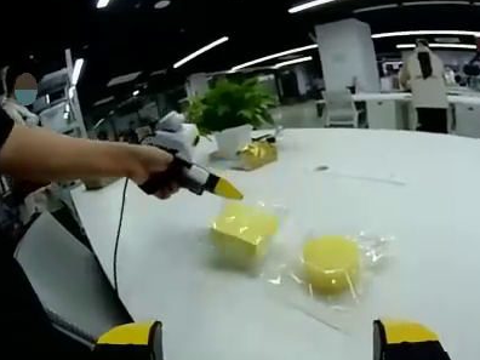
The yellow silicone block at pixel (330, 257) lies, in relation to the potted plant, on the right side of it in the image.
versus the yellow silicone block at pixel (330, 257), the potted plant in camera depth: farther
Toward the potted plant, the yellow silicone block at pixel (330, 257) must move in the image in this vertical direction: up.
